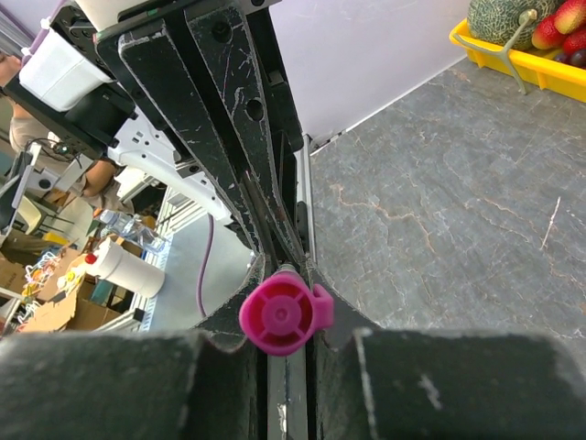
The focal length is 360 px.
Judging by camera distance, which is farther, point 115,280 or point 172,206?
point 172,206

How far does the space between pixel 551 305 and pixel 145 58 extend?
0.408m

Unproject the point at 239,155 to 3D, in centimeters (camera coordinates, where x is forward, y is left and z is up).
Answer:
(16.3, 2.4, 3.0)

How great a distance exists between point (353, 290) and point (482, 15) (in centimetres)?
43.1

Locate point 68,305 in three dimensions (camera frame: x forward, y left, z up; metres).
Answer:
(2.311, 1.456, -0.555)

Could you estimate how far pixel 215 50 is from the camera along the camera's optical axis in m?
0.140

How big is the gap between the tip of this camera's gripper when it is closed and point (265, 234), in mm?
23

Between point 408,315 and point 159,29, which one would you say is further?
point 408,315

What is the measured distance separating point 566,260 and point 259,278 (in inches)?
15.08

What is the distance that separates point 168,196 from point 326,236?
691 mm

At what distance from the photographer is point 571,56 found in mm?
435

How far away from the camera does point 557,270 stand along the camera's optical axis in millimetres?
364

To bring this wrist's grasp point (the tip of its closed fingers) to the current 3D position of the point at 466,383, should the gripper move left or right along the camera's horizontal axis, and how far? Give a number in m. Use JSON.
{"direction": "right", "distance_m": 0.018}

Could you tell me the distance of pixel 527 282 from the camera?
375 millimetres

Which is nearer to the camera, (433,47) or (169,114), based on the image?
(169,114)

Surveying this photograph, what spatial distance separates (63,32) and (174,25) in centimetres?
21.6

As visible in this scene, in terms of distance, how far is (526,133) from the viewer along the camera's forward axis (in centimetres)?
46.8

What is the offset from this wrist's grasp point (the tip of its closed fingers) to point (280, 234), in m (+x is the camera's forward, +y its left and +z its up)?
(0.017, 0.003, 0.012)

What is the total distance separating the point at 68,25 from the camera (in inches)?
10.70

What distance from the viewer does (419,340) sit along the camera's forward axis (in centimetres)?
3.5

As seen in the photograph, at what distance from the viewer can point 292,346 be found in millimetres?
77

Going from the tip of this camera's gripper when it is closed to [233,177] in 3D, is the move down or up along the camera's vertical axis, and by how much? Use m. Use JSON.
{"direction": "up", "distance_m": 0.037}

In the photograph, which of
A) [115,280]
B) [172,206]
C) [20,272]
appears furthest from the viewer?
[20,272]

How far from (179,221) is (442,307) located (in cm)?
78.4

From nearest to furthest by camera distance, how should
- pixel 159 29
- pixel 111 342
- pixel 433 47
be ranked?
1. pixel 111 342
2. pixel 159 29
3. pixel 433 47

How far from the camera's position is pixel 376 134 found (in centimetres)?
67.1

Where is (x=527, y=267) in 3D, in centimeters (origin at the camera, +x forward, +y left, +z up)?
(38.3, -25.6, -5.0)
